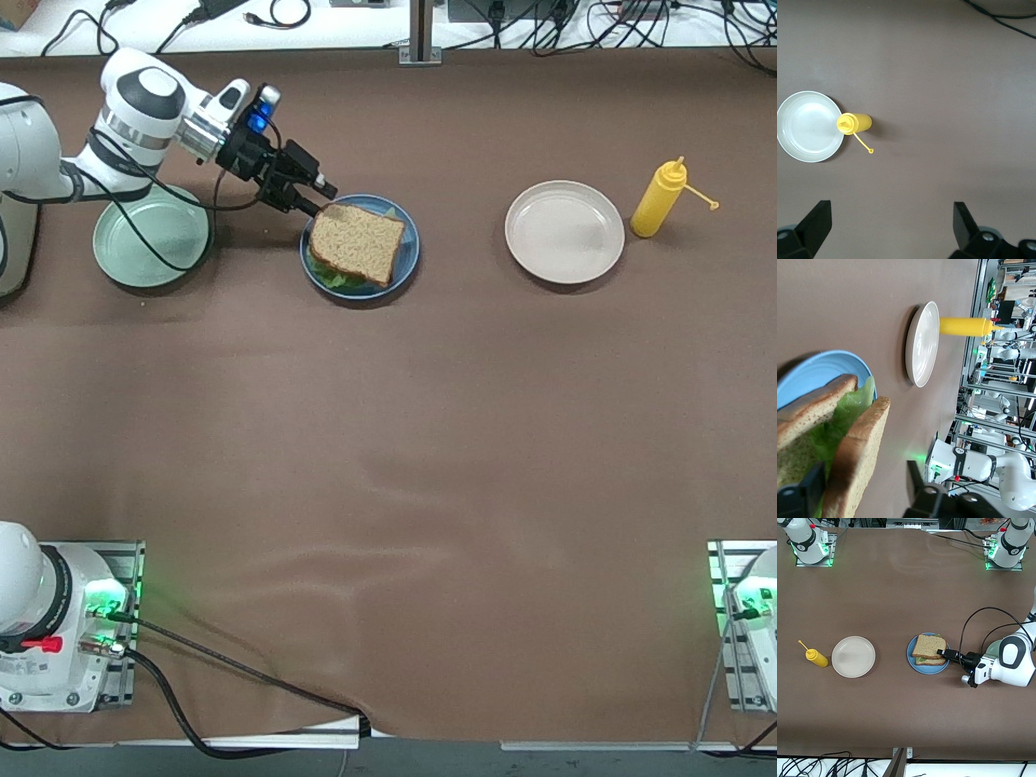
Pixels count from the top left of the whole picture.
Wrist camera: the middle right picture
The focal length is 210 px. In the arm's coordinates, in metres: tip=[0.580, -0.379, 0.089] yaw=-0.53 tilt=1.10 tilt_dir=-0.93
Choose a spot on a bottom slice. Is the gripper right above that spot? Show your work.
Bottom slice: pixel (790, 439)
Going straight down, the gripper lands at: (864, 469)
Offset right in the image: about -0.010 m
Offset up in the image: about 0.011 m
Image right, in the arm's axes = (cos(yaw), sin(yaw)) = (cos(-0.53), sin(-0.53)) = (0.863, -0.506)
Image up, in the arm's axes = (-sin(yaw), cos(yaw)) = (0.506, 0.863)
Move = offset right * image right + offset up * image up = -0.010 * (0.863, -0.506) + 0.011 * (0.506, 0.863) = (-0.003, 0.015) m
New position = tip + move = (0.580, -0.379) + (-0.003, 0.015) = (0.577, -0.364) m
Distance to move = sqrt((-0.003)^2 + 0.015^2) = 0.015 m
Lined up (within 0.02 m)? 0.015 < 0.02, so yes
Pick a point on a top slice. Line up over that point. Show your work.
Top slice: pixel (858, 459)
Going straight down, the gripper lands at: (864, 469)
Offset right in the image: about -0.013 m
Offset up in the image: about 0.025 m
Image right, in the arm's axes = (cos(yaw), sin(yaw)) = (cos(-0.53), sin(-0.53)) = (0.863, -0.506)
Image up, in the arm's axes = (-sin(yaw), cos(yaw)) = (0.506, 0.863)
Move = offset right * image right + offset up * image up = -0.013 * (0.863, -0.506) + 0.025 * (0.506, 0.863) = (0.001, 0.028) m
New position = tip + move = (0.580, -0.379) + (0.001, 0.028) = (0.581, -0.351) m
Distance to move = sqrt(0.001^2 + 0.028^2) = 0.028 m
Already lined up (within 0.02 m)? 0.028 >= 0.02, so no
